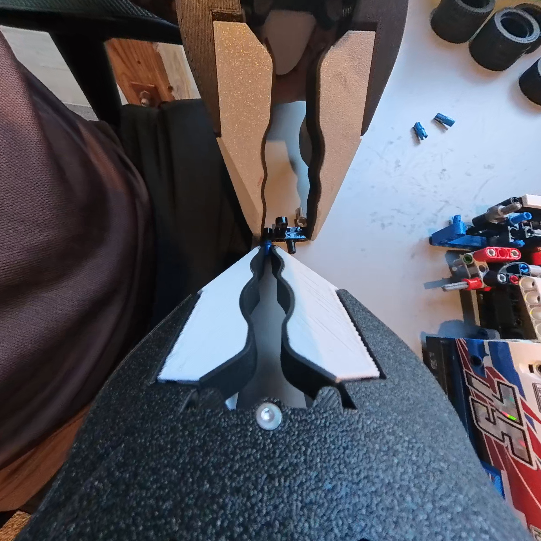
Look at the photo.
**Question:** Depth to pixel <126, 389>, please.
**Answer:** Maybe 6.0 cm.

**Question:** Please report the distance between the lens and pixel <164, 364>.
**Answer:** 6.7 cm or so.

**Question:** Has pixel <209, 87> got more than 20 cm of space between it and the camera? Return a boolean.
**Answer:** false

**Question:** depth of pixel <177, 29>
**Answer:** 22.2 cm from the camera.

